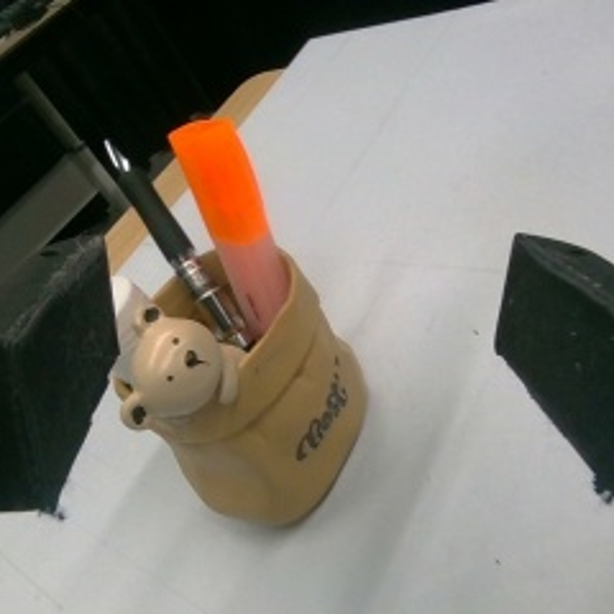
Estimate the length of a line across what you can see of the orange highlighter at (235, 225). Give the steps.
Actual span ~ 2.0 cm
Edges: (212, 235), (264, 214)
Apparent span = sqrt((264 - 212)**2 + (235 - 214)**2) = 56 px
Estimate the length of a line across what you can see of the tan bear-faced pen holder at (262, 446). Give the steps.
Actual span ~ 7.6 cm
Edges: (192, 484), (341, 340)
Apparent span = sqrt((341 - 192)**2 + (484 - 340)**2) = 207 px
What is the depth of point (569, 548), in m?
0.168
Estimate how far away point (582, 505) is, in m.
0.174
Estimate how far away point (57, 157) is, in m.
1.681
